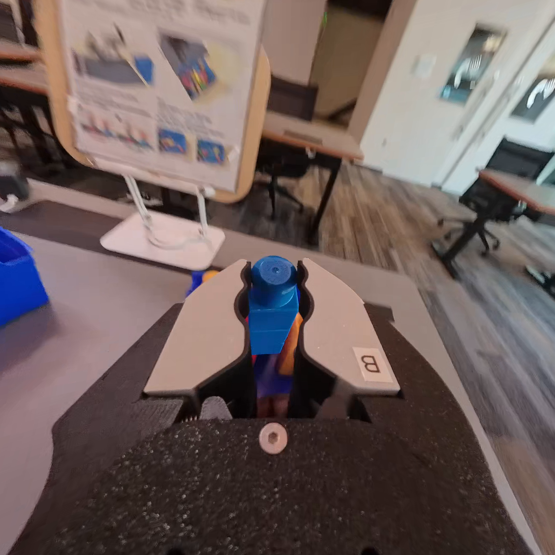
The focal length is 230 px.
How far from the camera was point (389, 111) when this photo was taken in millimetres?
3642

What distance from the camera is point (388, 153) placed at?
4.009 metres

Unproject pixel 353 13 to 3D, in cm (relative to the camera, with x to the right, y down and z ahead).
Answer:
(151.4, -523.3, 461.0)

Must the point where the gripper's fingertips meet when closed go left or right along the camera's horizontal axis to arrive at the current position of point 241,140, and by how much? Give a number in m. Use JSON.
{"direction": "left", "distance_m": 0.057}

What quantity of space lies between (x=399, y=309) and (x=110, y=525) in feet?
1.899

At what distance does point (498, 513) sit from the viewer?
0.144ft

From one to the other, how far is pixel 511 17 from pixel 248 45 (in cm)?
486.1

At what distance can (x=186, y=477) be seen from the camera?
4.4 cm

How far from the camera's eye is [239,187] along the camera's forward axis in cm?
41.2

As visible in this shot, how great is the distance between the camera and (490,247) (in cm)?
269.0

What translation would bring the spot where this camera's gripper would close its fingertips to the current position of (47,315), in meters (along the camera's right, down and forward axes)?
(-0.341, 0.065, 0.204)

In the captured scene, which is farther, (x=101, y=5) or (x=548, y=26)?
(x=548, y=26)

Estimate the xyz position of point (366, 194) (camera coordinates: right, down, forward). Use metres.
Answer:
(1.217, -1.138, 3.198)

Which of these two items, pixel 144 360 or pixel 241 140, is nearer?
pixel 144 360

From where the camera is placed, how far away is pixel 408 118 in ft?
12.060

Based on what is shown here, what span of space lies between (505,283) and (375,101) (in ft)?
10.729

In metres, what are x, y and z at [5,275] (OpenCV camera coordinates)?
(-0.342, -0.003, 0.293)

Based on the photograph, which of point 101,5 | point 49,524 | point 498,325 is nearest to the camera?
point 49,524

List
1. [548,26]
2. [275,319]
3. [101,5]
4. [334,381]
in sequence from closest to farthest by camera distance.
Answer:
[334,381] < [275,319] < [101,5] < [548,26]

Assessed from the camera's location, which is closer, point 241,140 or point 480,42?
point 241,140

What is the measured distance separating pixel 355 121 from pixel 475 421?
5.477 metres

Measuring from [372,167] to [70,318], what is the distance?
480.7 cm

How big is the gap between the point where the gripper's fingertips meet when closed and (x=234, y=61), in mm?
359

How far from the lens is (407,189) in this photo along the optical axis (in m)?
3.775

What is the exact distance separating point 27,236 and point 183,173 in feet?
1.128

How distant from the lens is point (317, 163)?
151.1 centimetres

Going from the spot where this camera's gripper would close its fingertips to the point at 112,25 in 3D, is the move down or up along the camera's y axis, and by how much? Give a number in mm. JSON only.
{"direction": "up", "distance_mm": 344}
